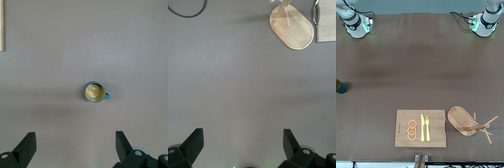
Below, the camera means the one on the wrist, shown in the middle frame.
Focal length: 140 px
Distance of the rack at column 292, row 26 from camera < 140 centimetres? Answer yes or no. yes
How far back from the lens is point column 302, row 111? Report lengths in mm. 658
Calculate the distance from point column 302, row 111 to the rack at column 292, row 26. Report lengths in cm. 39.8
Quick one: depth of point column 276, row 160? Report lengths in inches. 27.4
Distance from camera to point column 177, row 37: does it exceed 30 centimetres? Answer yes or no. yes
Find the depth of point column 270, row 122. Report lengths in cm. 66.8
